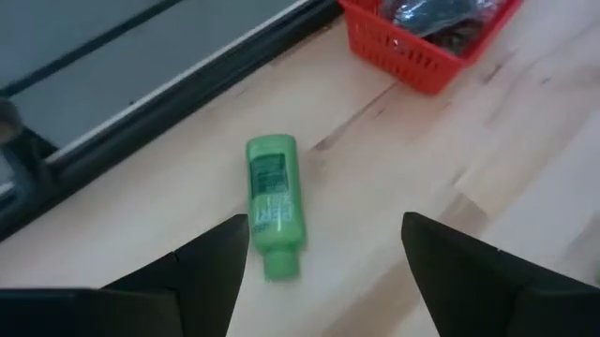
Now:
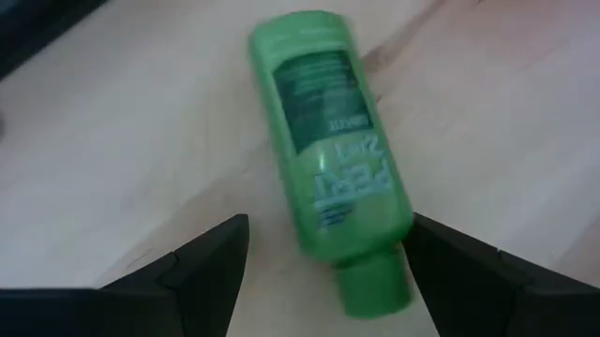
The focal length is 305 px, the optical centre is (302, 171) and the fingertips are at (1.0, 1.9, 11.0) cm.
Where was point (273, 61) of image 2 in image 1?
[252, 157]
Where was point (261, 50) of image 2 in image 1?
[250, 151]
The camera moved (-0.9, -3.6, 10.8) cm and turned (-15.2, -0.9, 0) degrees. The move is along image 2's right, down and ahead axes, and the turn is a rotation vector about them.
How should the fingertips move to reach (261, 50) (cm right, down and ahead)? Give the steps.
Match in image 1: (250, 151)
Lens distortion: too large to triangulate
Depth ≈ 9.6 cm
Right of the camera = (x - centre x) · depth / focal length = (261 - 302) · 9.6 / 305 = -1.3 cm
Down from the camera = (y - centre y) · depth / focal length = (50 - 171) · 9.6 / 305 = -3.8 cm
From the fingertips = (right, down, depth) - fingertips = (-1.3, -3.8, 9.6) - (1.0, 1.9, 11.0) = (-2.3, -5.7, -1.4) cm
Would closing now pinch that exact spot? no
